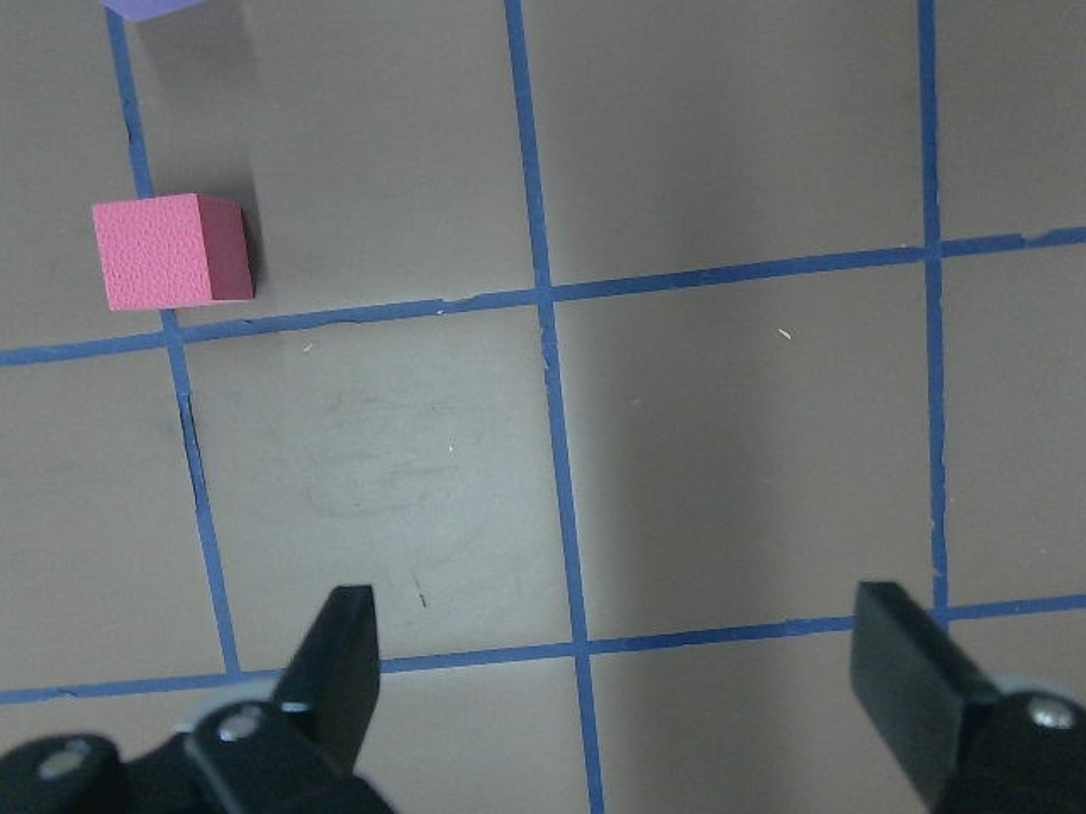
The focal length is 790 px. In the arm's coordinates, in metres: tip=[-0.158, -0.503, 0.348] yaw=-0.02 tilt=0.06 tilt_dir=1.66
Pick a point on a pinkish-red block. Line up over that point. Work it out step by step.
Pinkish-red block: at (172, 253)
Where the gripper would land: (591, 383)
Offset right in the image ~ -0.235 m
Offset up in the image ~ 0.083 m
Image right, in the arm's axes = (cos(yaw), sin(yaw)) = (cos(-0.02), sin(-0.02)) = (1.000, -0.020)
Image up, in the arm's axes = (-sin(yaw), cos(yaw)) = (0.020, 1.000)
Move = offset right * image right + offset up * image up = -0.235 * (1.000, -0.020) + 0.083 * (0.020, 1.000) = (-0.233, 0.088) m
Goal = tip + move = (-0.158, -0.503) + (-0.233, 0.088) = (-0.391, -0.415) m
Length of the move = sqrt((-0.233)**2 + 0.088**2) = 0.249 m
Lined up to begin with (within 0.02 m)? 0.249 >= 0.02, so no
